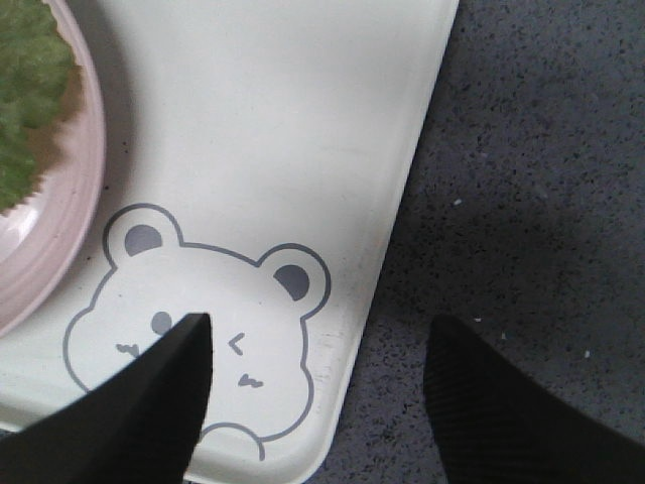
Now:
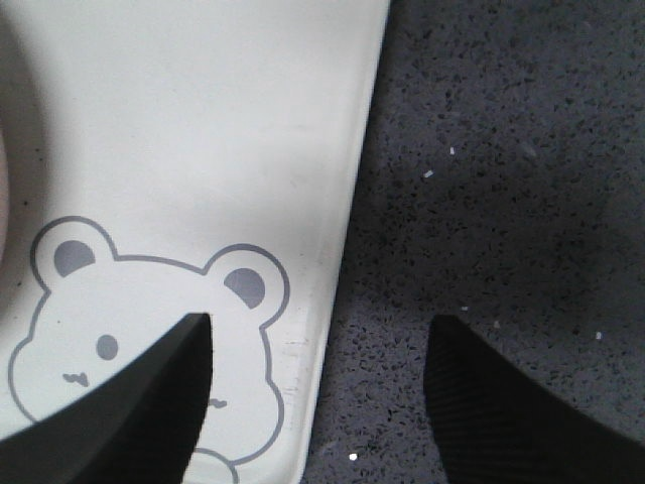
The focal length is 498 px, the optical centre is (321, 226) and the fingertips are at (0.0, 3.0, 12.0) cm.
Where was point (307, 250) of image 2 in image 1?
[349, 255]
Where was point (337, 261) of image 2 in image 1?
[376, 267]
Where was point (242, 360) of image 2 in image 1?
[281, 346]
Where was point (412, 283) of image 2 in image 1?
[436, 294]
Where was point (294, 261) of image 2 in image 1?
[337, 263]
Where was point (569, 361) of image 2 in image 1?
[562, 374]
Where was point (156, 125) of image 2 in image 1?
[232, 134]
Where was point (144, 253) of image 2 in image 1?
[207, 243]
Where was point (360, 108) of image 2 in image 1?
[409, 140]
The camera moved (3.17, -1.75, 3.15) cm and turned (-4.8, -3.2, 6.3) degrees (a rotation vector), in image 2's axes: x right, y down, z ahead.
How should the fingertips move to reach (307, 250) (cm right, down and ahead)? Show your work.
Same point in image 1: (349, 255)
Lens distortion: small
Corrected for the turn = (349, 255) rotated by (4.8, 3.2, -6.3) degrees = (378, 209)
Parallax in x = 378 - 307 = 71 px
Pixels from centre = 378 - 321 = 57 px
Depth = (focal length × move right - pixels from centre × move ahead) / parallax = (498 × 3.17 - 57 × 3.15) / 71 = (1578.66 - 179.55) / 71 = 1399.11 / 71 = 19.7 cm
Right of the camera = (x - centre x) × depth / focal length = (307 - 321) × 19.7 / 498 = -0.6 cm
Down from the camera = (y - centre y) × depth / focal length = (250 - 226) × 19.7 / 498 = 0.9 cm
From the fingertips = (right, down, depth) - fingertips = (-0.6, 0.9, 19.7) - (0.0, 3.0, 12.0) = (-0.6, -2.1, 7.7) cm
Between the fingers? no
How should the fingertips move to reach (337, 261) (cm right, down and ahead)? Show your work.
Same point in image 1: (376, 267)
Lens distortion: small
Corrected for the turn = (376, 267) rotated by (4.8, 3.2, -6.3) degrees = (406, 218)
Parallax in x = 406 - 337 = 69 px
Pixels from centre = 406 - 321 = 85 px
Depth = (focal length × move right - pixels from centre × move ahead) / parallax = (498 × 3.17 - 85 × 3.15) / 69 = (1578.66 - 267.75) / 69 = 1310.91 / 69 = 19.0 cm
Right of the camera = (x - centre x) × depth / focal length = (337 - 321) × 19.0 / 498 = 0.6 cm
Down from the camera = (y - centre y) × depth / focal length = (261 - 226) × 19.0 / 498 = 1.3 cm
From the fingertips = (right, down, depth) - fingertips = (0.6, 1.3, 19.0) - (0.0, 3.0, 12.0) = (0.6, -1.7, 7.0) cm
Between the fingers? no
